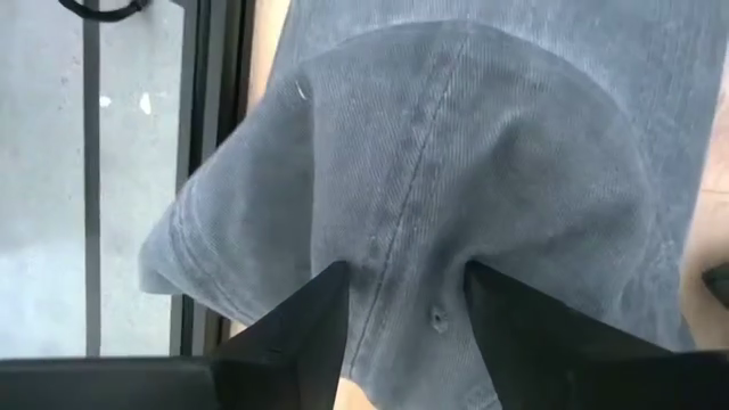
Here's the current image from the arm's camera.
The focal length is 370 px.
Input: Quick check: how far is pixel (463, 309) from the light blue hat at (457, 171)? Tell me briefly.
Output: 1.5 inches or so.
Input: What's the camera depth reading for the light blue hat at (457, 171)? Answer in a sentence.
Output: I'd estimate 3.7 inches.
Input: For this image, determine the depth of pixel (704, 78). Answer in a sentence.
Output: The camera is 4.0 inches from pixel (704, 78).
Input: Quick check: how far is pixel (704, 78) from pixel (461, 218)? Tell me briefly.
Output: 3.1 inches
